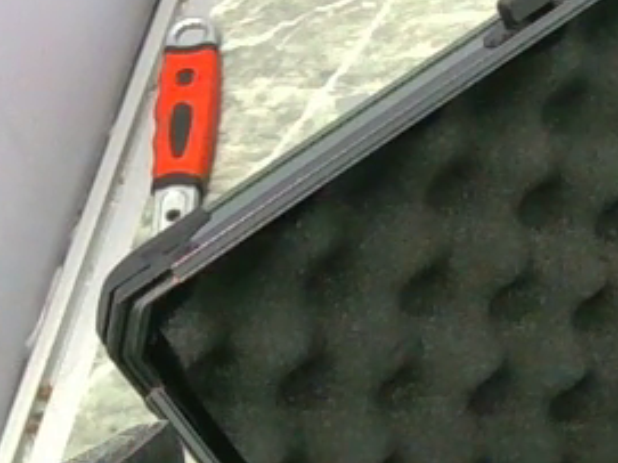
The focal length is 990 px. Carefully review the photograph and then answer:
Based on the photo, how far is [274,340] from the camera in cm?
31.0

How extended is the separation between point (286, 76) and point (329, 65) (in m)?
0.027

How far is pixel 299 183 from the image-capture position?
29.5 cm

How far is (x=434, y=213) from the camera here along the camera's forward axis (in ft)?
1.061

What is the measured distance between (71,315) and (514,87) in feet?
1.110

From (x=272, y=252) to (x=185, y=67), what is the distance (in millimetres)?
344

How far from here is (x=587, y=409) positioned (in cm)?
35.6

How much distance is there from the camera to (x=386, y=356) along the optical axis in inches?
12.91

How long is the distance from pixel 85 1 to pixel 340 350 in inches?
15.63

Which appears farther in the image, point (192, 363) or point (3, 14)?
point (3, 14)

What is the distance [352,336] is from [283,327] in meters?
0.025

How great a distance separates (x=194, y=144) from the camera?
592 millimetres

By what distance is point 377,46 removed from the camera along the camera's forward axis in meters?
0.626

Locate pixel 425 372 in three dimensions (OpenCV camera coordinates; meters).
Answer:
(0.040, 0.049, 0.334)

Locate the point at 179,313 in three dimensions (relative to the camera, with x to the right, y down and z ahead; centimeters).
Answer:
(-3.6, 2.4, 29.2)

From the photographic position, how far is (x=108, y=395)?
52.3 centimetres

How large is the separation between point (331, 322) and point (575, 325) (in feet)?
0.314

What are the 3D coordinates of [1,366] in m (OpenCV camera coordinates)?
(-0.163, 0.075, 0.562)

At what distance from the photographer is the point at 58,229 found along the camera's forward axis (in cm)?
61.3
